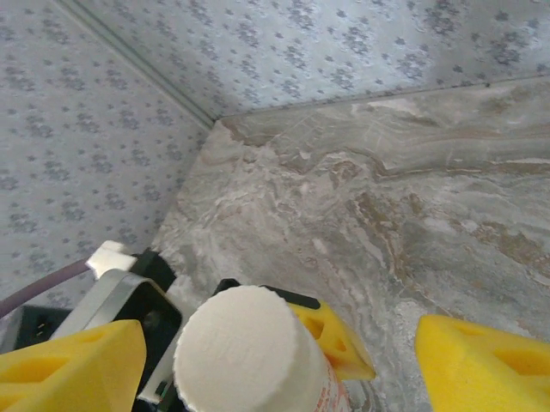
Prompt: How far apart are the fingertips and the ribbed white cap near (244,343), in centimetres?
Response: 1.1

